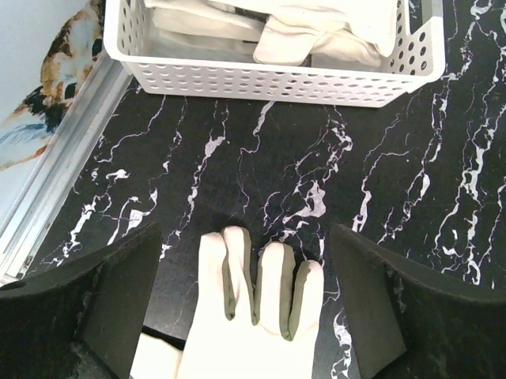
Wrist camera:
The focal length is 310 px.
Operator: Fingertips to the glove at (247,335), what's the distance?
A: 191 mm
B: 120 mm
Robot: A: 191 mm
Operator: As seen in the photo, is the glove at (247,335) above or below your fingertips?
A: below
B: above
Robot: A: below
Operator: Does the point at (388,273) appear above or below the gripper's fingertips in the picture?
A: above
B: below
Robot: B: below
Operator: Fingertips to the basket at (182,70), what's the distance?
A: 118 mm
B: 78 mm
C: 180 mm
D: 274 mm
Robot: C: 180 mm
